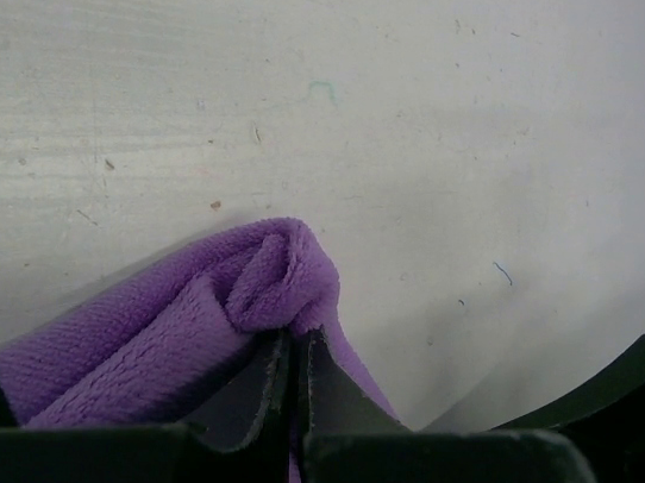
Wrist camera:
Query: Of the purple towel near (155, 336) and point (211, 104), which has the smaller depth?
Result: The nearer one is the purple towel near (155, 336).
